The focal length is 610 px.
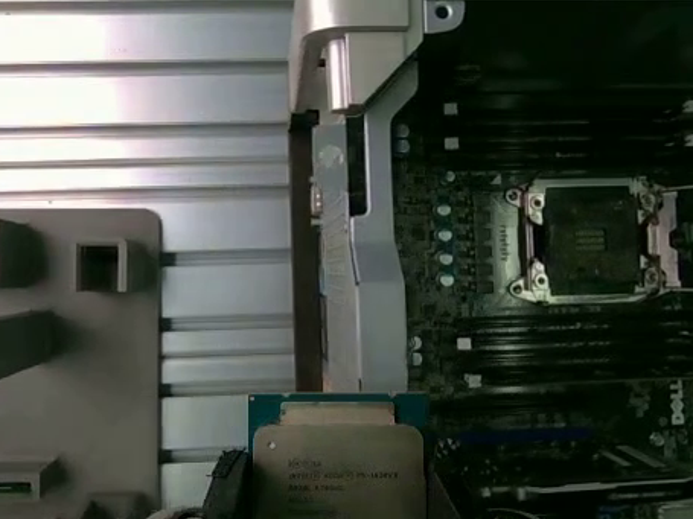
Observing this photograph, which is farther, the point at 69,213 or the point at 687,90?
the point at 687,90

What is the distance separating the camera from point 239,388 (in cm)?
36.6

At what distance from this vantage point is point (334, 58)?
215 millimetres

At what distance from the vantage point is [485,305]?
36.7cm

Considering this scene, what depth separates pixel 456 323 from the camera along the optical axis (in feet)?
1.194

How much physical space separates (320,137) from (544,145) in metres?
0.143

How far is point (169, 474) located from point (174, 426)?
0.092 ft

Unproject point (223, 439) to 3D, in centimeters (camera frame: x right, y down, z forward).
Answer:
(-7.5, 10.8, 36.3)

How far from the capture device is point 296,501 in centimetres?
15.1

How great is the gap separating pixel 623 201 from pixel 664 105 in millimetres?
66

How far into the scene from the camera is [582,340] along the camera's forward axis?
0.372 meters

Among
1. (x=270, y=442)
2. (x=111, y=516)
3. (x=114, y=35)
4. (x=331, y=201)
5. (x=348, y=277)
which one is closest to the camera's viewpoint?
(x=270, y=442)

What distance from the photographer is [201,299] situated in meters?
0.364

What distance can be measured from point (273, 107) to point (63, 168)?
0.134 m

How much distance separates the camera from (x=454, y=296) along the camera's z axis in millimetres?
365

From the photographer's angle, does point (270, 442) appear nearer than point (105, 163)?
Yes

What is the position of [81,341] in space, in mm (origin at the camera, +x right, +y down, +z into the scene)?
(-158, 49, 350)

